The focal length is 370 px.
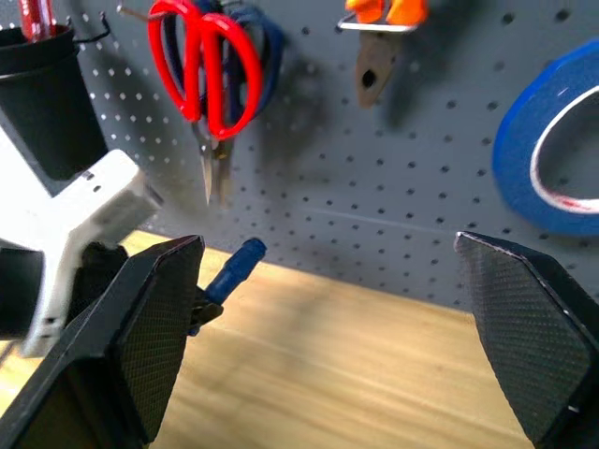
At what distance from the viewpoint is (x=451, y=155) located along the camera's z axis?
27.2 centimetres

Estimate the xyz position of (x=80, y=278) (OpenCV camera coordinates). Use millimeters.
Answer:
(-114, 29, 198)

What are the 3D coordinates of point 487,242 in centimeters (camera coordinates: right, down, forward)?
(4.8, 0.5, 9.0)

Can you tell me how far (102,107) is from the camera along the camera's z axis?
400 mm

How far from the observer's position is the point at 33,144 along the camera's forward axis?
0.319 metres

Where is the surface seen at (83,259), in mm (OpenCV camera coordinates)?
(-113, 19, 199)

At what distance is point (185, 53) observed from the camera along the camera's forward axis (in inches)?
9.33

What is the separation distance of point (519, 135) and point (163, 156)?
0.343 m

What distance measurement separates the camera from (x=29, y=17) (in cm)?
29.1

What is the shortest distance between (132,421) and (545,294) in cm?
8.0

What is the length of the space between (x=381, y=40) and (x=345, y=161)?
0.376ft

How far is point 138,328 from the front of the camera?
0.211ft

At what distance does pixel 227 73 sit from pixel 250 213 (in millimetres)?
196

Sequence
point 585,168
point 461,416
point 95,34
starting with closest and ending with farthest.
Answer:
point 585,168, point 461,416, point 95,34

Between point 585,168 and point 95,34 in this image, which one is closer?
point 585,168

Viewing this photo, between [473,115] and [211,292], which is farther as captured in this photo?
[211,292]

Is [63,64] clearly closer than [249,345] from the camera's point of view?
Yes

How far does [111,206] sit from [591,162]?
0.928ft

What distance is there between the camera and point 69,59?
0.291 metres

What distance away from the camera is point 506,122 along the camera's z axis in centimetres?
21.4

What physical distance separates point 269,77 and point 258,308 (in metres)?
0.231

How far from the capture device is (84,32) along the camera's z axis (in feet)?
1.111

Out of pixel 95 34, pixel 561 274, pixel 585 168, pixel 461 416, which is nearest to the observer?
pixel 561 274
